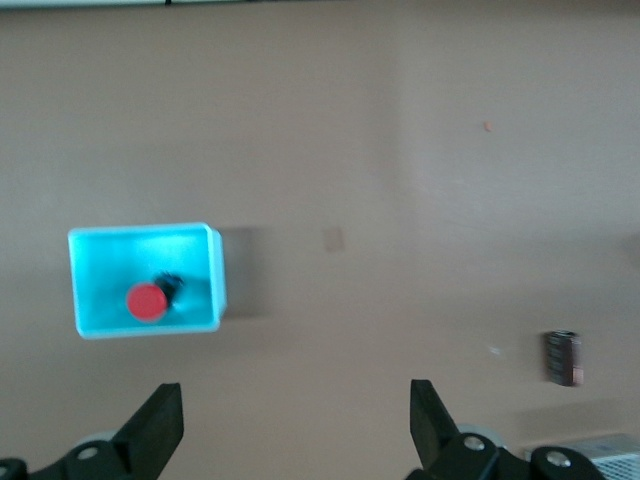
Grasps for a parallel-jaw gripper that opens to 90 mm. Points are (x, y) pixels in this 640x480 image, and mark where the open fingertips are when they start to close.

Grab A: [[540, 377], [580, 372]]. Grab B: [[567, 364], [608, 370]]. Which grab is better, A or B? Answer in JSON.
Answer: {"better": "A", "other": "finger_hits_object"}

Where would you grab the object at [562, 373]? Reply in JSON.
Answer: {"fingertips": [[534, 372], [584, 339]]}

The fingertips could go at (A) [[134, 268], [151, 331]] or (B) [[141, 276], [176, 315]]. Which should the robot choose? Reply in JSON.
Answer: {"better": "B", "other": "blocked"}

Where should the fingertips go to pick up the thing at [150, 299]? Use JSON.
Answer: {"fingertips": [[145, 271], [170, 321]]}

